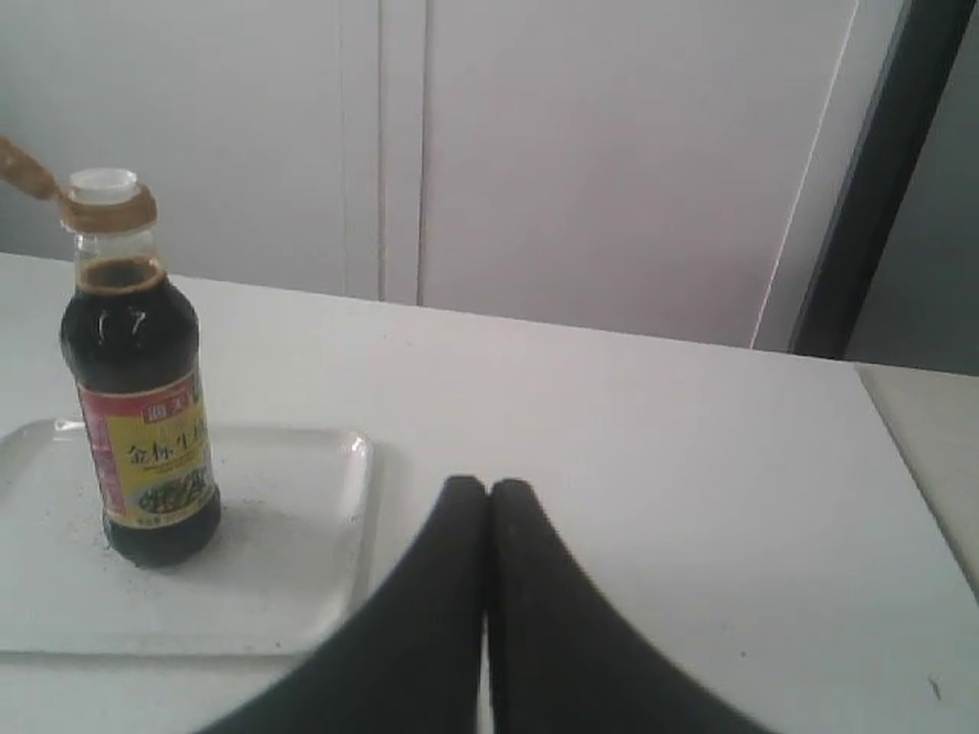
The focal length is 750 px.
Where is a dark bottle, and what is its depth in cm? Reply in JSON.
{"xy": [130, 337], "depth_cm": 38.1}
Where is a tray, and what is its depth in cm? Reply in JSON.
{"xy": [269, 587], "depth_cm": 45.2}
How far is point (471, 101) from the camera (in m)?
1.075
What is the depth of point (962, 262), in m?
0.948
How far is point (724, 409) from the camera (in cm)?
64.1
